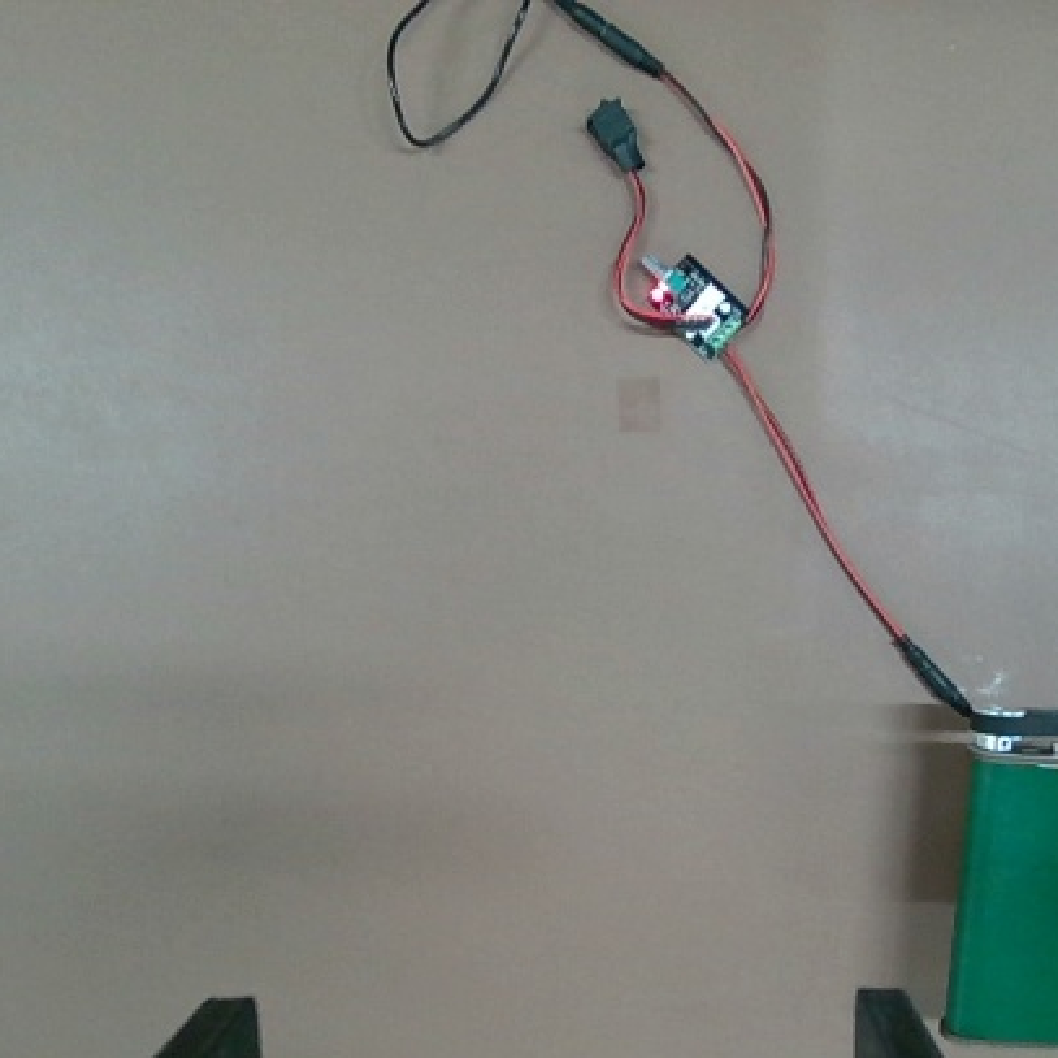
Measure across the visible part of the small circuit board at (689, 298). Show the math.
True size ≈ 6.5 cm
Opposite edges: (645, 258), (731, 338)
Size in pixels = √((731 - 645)² + (338 - 258)²) = 117 px
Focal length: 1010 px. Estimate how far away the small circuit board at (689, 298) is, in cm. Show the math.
Distance from the camera = focal length · true size / size in pixels = 1010 · 6.5 / 117 = 56.1 cm
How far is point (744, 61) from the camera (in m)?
0.55
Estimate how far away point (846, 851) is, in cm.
59.2
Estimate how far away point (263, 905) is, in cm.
58.8
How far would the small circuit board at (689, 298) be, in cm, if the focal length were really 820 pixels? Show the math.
Distance from the camera = focal length · true size / size in pixels = 820 · 6.5 / 117 = 45.6 cm
